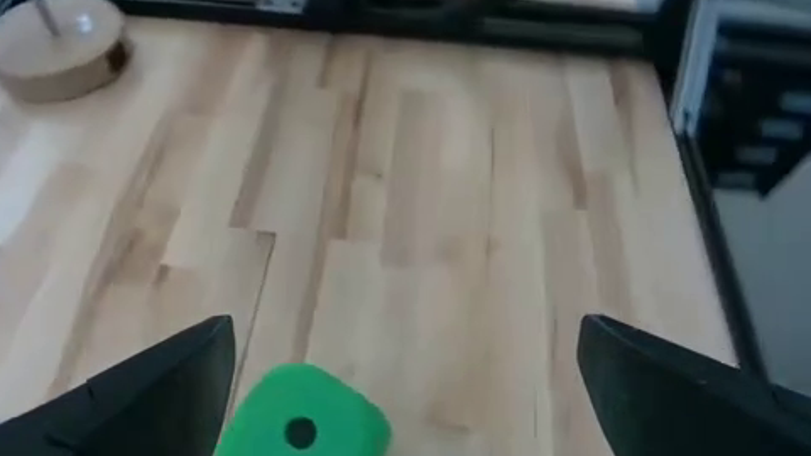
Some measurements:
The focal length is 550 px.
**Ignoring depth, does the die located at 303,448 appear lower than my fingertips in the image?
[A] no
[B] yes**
[B]

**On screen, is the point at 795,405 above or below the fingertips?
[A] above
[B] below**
[B]

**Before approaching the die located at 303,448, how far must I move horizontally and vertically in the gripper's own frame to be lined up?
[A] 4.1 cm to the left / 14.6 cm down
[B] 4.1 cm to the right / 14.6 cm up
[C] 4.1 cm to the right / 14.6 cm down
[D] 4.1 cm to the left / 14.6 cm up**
[A]

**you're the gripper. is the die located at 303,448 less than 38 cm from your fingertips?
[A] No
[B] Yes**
[B]

